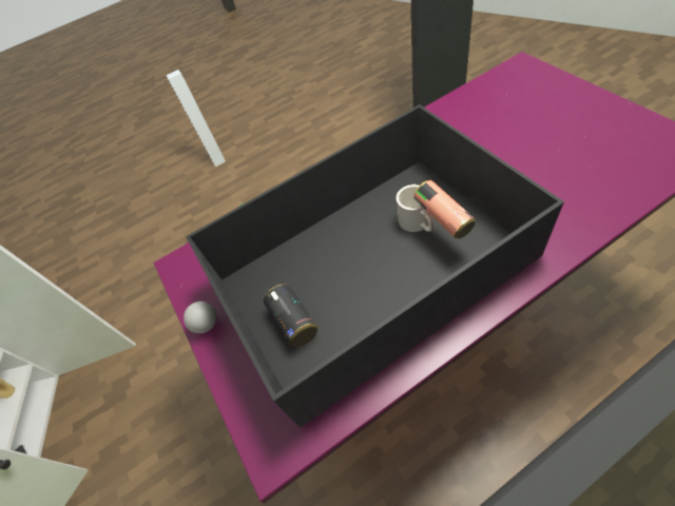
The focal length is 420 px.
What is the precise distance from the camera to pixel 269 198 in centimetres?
89.0

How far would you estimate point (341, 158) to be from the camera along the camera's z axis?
36.60 inches

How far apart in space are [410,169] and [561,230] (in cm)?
38.5

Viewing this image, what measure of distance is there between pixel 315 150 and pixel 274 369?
1.689 m

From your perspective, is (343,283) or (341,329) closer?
(341,329)

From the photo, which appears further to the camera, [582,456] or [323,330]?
[323,330]

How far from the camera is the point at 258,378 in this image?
822mm

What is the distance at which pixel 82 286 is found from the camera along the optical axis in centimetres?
201.3

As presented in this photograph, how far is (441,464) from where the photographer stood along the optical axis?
4.349 ft

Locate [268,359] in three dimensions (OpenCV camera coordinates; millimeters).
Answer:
(-139, 216, 838)

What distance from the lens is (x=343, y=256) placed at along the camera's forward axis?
3.136 feet

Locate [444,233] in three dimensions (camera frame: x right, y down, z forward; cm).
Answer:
(24.4, -4.4, 94.7)

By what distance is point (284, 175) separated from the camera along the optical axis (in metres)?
2.234

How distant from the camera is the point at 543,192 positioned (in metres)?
0.762

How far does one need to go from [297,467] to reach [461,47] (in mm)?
1754

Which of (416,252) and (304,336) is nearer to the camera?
(304,336)

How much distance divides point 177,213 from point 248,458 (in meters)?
1.712
